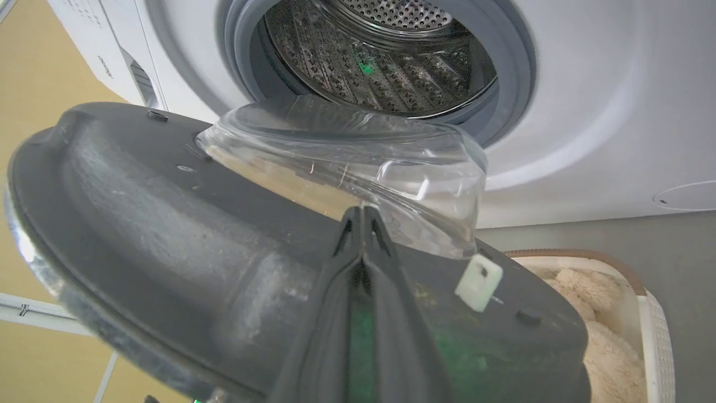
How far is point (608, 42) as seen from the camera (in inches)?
7.48

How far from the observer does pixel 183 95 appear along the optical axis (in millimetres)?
369

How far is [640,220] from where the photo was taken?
1.411ft

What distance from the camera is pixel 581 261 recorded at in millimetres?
379

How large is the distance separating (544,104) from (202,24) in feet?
1.127

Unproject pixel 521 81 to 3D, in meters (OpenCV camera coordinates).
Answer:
(0.151, -0.107, 0.250)

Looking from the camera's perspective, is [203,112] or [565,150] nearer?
[565,150]

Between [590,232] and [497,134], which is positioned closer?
[497,134]

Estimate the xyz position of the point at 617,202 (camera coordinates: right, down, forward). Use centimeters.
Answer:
(38.2, 0.6, 39.1)

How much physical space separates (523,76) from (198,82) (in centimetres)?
37.2

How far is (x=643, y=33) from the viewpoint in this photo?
17.2 centimetres

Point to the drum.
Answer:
(380,62)

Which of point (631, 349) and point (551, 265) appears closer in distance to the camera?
point (631, 349)

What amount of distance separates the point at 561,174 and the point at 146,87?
1.851 feet

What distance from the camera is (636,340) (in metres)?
0.323

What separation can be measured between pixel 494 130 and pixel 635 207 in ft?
0.919

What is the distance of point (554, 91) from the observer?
0.816 feet

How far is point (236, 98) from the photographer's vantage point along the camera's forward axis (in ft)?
1.227
